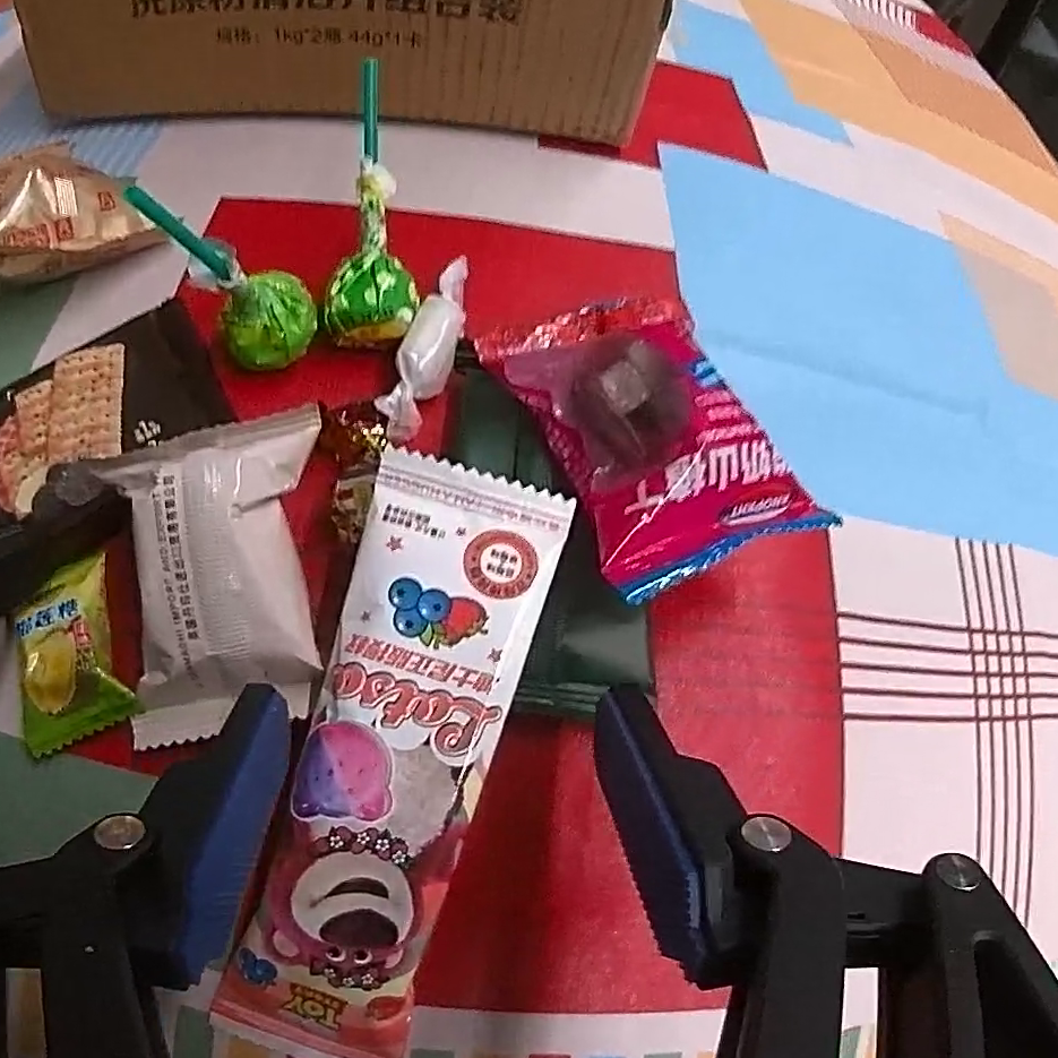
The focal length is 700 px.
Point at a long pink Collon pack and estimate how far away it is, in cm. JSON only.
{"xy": [459, 550], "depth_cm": 13.2}
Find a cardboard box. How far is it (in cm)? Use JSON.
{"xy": [157, 3], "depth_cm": 17.6}
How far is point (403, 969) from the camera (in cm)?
10.8
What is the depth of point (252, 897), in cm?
12.0
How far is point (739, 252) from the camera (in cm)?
21.1
